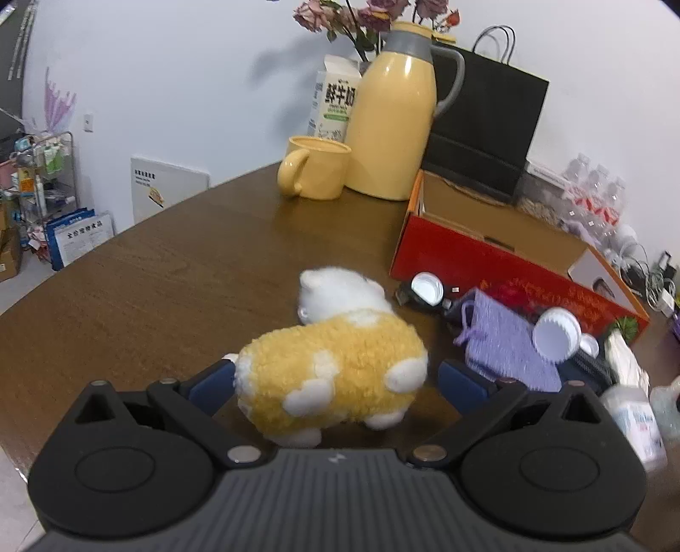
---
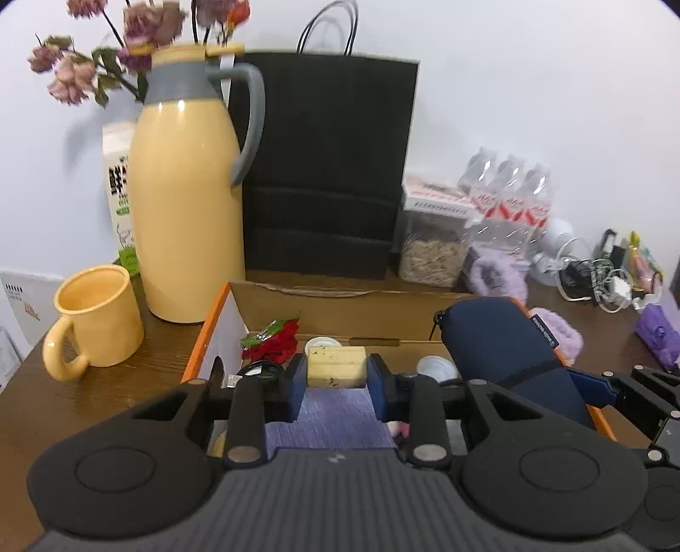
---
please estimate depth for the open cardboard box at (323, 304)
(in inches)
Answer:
~13.1 in
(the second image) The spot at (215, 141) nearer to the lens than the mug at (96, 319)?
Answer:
nope
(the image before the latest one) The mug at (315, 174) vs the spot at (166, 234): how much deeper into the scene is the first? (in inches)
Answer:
~5.0 in
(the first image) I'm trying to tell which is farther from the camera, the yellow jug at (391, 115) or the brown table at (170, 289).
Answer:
the yellow jug
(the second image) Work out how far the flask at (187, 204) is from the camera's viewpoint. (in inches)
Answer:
~11.4 in
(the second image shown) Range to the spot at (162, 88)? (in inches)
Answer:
~9.5 in
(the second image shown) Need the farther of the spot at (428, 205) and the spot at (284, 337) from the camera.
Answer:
the spot at (428, 205)
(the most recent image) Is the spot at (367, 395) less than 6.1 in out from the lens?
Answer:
nope
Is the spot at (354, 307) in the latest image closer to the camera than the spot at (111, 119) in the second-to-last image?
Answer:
yep
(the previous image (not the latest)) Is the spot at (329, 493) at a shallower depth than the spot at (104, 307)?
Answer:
yep
